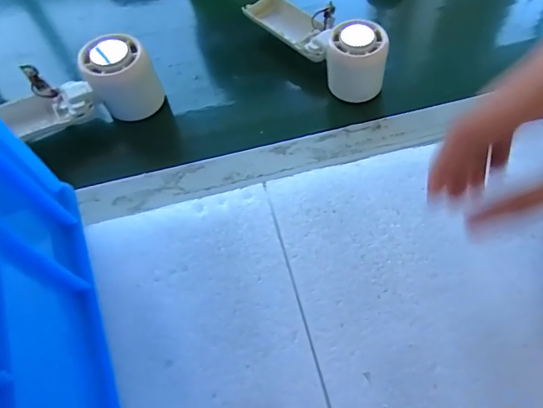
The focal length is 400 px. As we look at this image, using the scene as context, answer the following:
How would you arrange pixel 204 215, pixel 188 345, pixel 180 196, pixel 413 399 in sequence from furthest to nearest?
pixel 180 196
pixel 204 215
pixel 188 345
pixel 413 399

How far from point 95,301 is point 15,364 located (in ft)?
0.356

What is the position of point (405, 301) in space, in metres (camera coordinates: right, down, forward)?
(0.090, 0.065, 0.254)

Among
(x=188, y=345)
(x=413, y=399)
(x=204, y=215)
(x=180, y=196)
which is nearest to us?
(x=413, y=399)

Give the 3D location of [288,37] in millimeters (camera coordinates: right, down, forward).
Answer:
(20, -166, 411)

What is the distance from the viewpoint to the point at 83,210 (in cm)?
34.4

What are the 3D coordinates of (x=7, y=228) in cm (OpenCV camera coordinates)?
(-12.1, 1.2, 20.7)

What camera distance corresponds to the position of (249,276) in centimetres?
27.5

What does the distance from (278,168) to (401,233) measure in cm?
12.7

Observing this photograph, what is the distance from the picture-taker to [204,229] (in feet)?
0.965

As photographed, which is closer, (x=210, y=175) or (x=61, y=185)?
(x=61, y=185)

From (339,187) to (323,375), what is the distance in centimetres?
13.5

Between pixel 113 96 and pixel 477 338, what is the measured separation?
1.165 feet

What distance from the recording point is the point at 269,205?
29.8cm

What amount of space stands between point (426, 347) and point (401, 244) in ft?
0.236

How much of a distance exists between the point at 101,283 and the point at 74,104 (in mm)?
180

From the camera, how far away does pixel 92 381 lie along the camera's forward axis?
228 millimetres

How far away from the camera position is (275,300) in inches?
10.38

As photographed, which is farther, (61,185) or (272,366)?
(61,185)

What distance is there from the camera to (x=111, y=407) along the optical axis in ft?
0.767

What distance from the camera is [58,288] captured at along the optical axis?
23.3 centimetres

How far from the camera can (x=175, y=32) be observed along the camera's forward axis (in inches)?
38.35

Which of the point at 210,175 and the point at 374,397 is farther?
the point at 210,175
